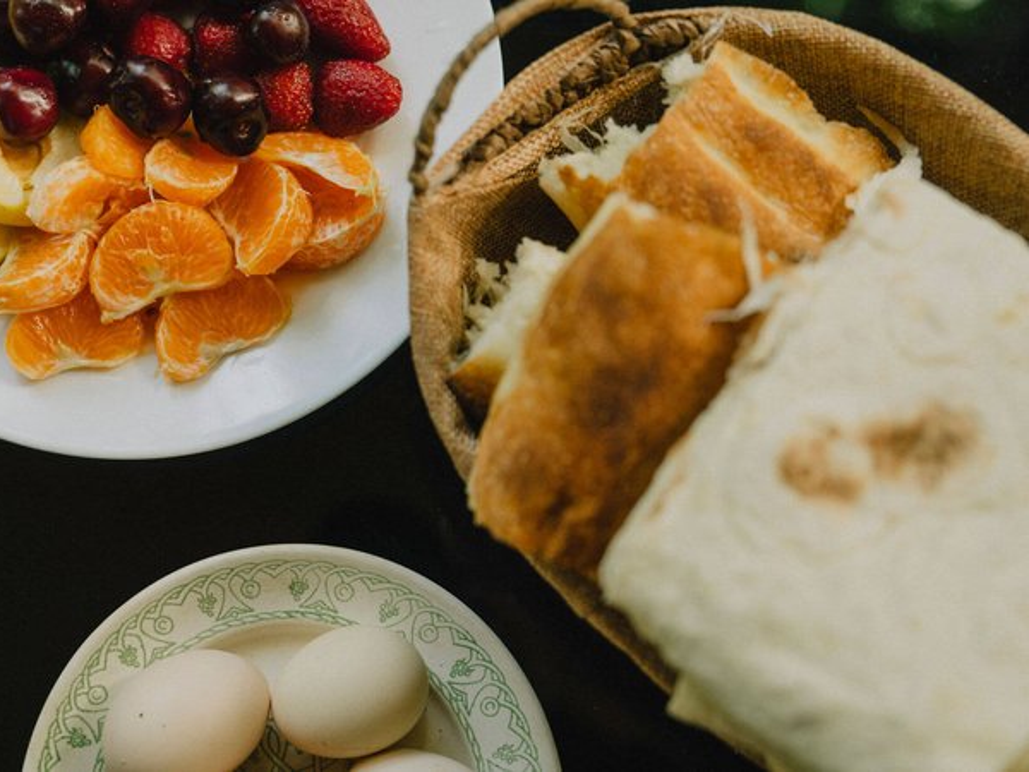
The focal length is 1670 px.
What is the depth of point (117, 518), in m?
0.628
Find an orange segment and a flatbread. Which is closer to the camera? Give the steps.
Orange segment: pixel (158, 256), depth ≈ 58.5 cm
Flatbread: pixel (606, 381), depth ≈ 48.4 cm
Depths: 48.4 < 58.5
Closer to the camera: flatbread
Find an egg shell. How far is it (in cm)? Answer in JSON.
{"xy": [350, 692], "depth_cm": 56.4}
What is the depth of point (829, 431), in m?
0.462
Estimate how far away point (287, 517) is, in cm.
62.5
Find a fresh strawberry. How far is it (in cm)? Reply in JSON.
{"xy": [354, 96], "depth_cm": 59.9}
